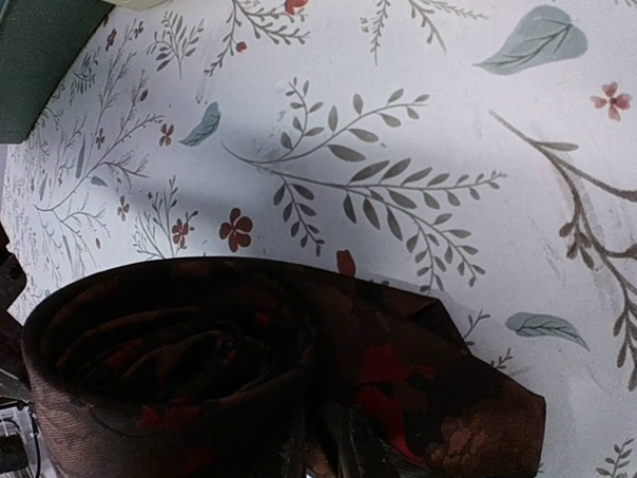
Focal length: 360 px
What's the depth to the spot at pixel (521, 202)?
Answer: 8.4 cm
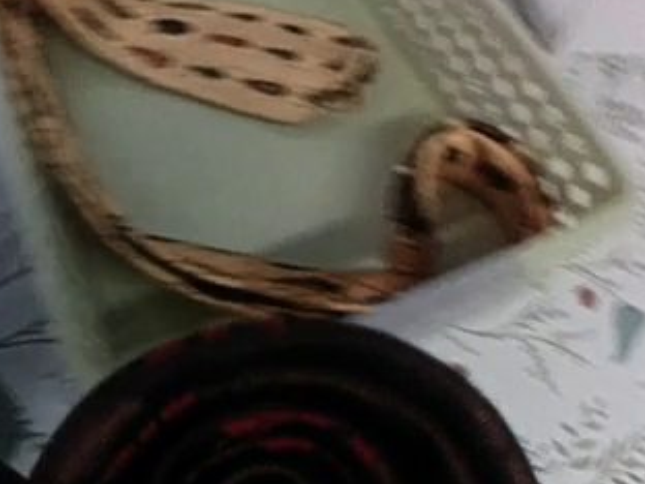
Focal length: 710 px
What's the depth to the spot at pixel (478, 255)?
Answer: 30.0 cm
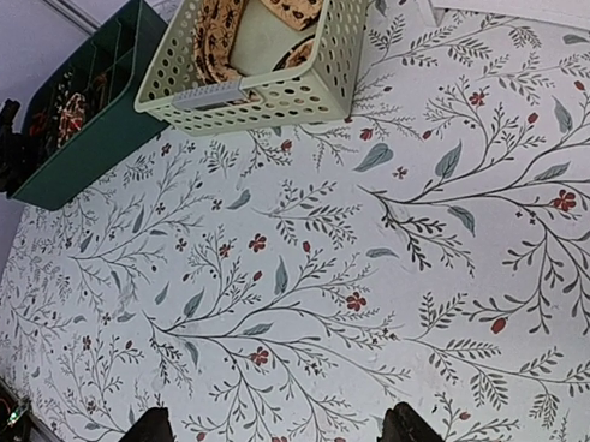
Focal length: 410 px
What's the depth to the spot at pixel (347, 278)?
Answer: 29.7 cm
